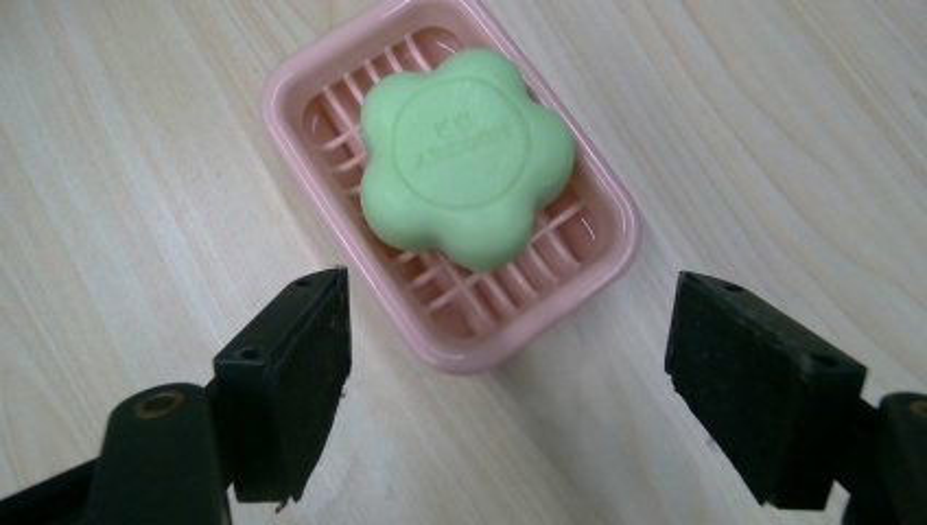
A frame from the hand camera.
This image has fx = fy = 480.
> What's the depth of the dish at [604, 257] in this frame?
About 14.5 centimeters.
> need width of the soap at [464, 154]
About 5.8 centimeters.
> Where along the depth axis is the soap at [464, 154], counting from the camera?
About 12.8 centimeters.
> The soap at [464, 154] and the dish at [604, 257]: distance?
About 5.4 centimeters.
